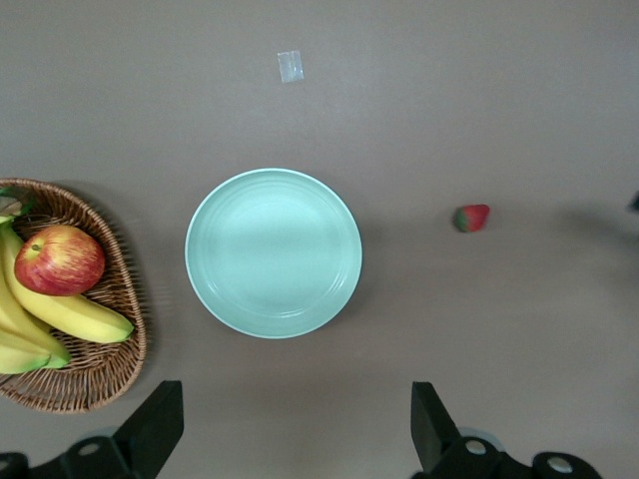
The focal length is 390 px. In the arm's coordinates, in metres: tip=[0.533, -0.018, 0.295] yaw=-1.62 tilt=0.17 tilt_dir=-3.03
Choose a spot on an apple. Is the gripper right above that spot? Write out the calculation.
Apple: at (61, 259)
Where the gripper would land: (306, 233)
Error right in the picture: about -0.240 m
Error up in the picture: about -0.003 m
Picture right, in the arm's axes = (cos(yaw), sin(yaw)) = (cos(-1.62), sin(-1.62)) = (-0.049, -0.999)
Picture up, in the arm's axes = (-sin(yaw), cos(yaw)) = (0.999, -0.049)
Move = error right * picture right + error up * picture up = -0.240 * (-0.049, -0.999) + (-0.003) * (0.999, -0.049) = (0.009, 0.240) m
New position = tip + move = (0.533, -0.018) + (0.009, 0.240) = (0.542, 0.222) m
Length of the move = sqrt(0.009^2 + 0.240^2) = 0.240 m
Lined up (within 0.02 m)? 0.240 >= 0.02, so no
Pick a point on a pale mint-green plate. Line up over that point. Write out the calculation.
Pale mint-green plate: at (274, 248)
Where the gripper would land: (306, 233)
Error right in the picture: about -0.038 m
Error up in the picture: about -0.017 m
Picture right, in the arm's axes = (cos(yaw), sin(yaw)) = (cos(-1.62), sin(-1.62)) = (-0.049, -0.999)
Picture up, in the arm's axes = (-sin(yaw), cos(yaw)) = (0.999, -0.049)
Move = error right * picture right + error up * picture up = -0.038 * (-0.049, -0.999) + (-0.017) * (0.999, -0.049) = (-0.015, 0.039) m
New position = tip + move = (0.533, -0.018) + (-0.015, 0.039) = (0.518, 0.021) m
Length of the move = sqrt((-0.015)^2 + 0.039^2) = 0.042 m
Lined up before moving (within 0.02 m)? 0.042 >= 0.02, so no
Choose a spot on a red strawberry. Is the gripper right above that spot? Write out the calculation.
Red strawberry: at (469, 220)
Where the gripper would land: (306, 233)
Error right in the picture: about 0.192 m
Error up in the picture: about 0.011 m
Picture right, in the arm's axes = (cos(yaw), sin(yaw)) = (cos(-1.62), sin(-1.62)) = (-0.049, -0.999)
Picture up, in the arm's axes = (-sin(yaw), cos(yaw)) = (0.999, -0.049)
Move = error right * picture right + error up * picture up = 0.192 * (-0.049, -0.999) + 0.011 * (0.999, -0.049) = (0.002, -0.192) m
New position = tip + move = (0.533, -0.018) + (0.002, -0.192) = (0.535, -0.210) m
Length of the move = sqrt(0.002^2 + (-0.192)^2) = 0.192 m
Lined up (within 0.02 m)? 0.192 >= 0.02, so no
